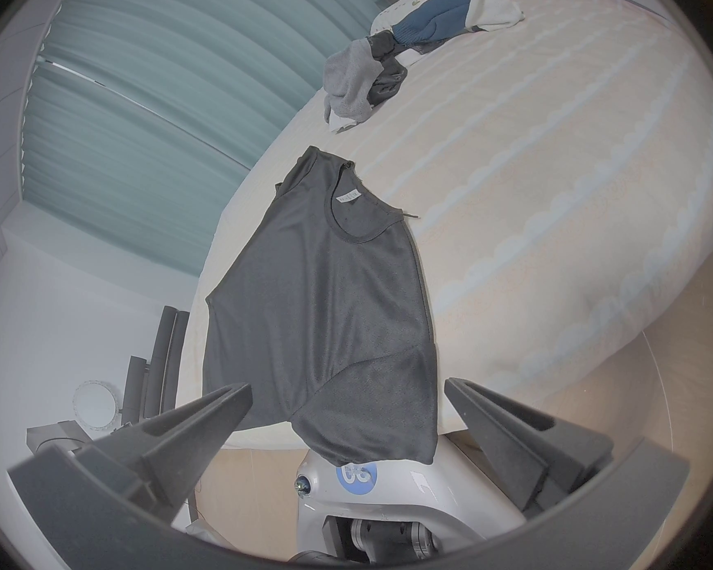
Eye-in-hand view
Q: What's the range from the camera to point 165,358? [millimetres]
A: 1510
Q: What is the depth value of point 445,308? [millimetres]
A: 161
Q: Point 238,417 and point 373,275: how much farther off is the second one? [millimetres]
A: 137
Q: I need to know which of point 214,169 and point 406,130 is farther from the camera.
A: point 214,169
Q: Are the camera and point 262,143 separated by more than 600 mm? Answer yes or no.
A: Yes
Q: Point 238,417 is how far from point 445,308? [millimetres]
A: 153
